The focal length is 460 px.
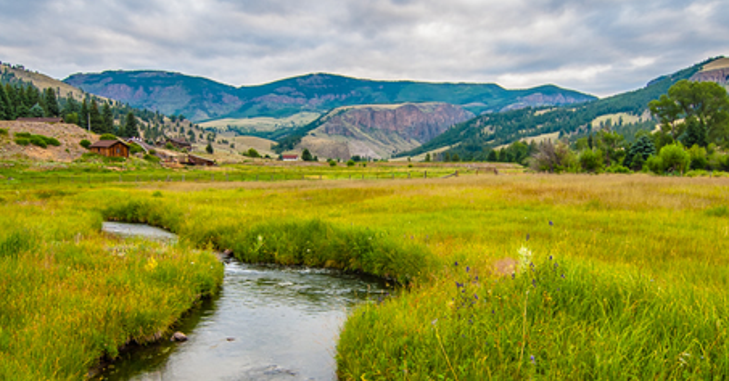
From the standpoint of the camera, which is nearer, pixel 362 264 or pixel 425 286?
pixel 425 286

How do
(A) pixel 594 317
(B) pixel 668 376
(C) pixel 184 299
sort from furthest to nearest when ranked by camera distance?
1. (C) pixel 184 299
2. (A) pixel 594 317
3. (B) pixel 668 376

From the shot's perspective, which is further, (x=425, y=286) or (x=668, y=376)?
(x=425, y=286)

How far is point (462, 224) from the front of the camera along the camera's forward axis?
59.3 ft

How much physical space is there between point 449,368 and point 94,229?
19.5 metres

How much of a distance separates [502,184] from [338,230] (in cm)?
2368

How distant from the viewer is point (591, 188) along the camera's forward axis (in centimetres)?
2885

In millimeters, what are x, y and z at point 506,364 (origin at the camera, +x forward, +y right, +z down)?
(5902, 1826, 2266)

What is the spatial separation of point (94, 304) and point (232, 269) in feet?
23.4

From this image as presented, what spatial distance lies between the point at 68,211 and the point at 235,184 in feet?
86.0

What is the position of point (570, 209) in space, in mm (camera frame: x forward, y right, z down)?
(20681, 9040, 922)

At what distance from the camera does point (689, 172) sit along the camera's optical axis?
70172 mm

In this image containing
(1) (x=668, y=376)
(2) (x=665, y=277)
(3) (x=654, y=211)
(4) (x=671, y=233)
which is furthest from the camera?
(3) (x=654, y=211)

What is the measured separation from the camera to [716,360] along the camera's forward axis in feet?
18.0

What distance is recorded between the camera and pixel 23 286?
9180 mm

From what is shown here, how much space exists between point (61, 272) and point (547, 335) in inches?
424

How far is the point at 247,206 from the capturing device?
27.0m

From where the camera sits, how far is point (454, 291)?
870 centimetres

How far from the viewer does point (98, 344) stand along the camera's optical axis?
801 centimetres

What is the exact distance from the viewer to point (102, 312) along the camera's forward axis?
8.67 metres

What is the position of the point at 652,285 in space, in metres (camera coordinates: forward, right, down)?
(7.39, 4.54, 1.52)

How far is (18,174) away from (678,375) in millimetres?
75410

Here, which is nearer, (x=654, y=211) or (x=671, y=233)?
(x=671, y=233)
